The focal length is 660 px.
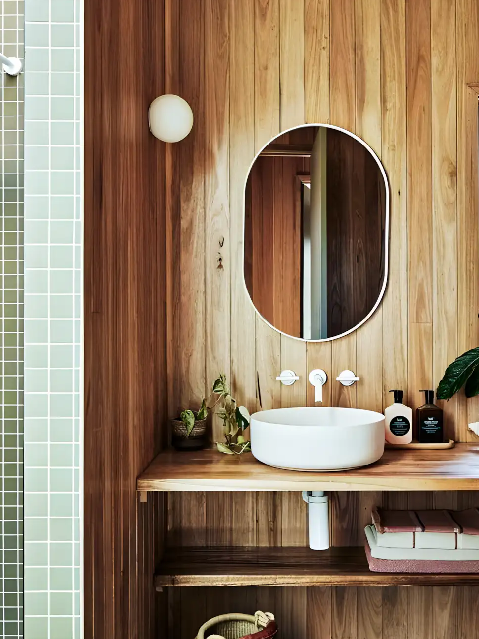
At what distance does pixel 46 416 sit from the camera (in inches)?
54.5

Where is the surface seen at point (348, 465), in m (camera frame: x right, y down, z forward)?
(0.31, 0.41, 1.83)

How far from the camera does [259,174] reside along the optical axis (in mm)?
2369

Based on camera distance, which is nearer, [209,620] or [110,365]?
[110,365]

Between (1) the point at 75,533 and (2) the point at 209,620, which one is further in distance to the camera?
(2) the point at 209,620

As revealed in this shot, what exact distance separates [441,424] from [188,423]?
2.85 ft

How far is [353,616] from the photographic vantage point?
225 centimetres

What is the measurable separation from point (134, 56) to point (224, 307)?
84cm

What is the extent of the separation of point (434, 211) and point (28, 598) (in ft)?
5.83

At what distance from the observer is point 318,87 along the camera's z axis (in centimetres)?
237

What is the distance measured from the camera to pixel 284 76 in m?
2.38

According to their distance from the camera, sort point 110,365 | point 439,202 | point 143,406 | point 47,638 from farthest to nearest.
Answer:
point 439,202 → point 143,406 → point 110,365 → point 47,638

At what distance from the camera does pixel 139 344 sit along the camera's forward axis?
1.94 m

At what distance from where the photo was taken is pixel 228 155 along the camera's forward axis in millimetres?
2376

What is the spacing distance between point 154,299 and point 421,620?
4.80 feet

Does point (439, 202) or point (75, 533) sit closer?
point (75, 533)

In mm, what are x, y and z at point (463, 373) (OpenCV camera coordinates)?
(740, 177, 2138)

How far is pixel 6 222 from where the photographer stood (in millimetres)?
2116

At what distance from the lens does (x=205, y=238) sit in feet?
7.76

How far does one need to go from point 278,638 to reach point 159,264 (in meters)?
1.37

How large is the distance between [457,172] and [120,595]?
1.76 m

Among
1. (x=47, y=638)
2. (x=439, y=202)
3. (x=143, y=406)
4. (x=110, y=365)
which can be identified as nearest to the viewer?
(x=47, y=638)

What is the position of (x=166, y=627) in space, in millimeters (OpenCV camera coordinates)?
(-259, 1087, 2271)
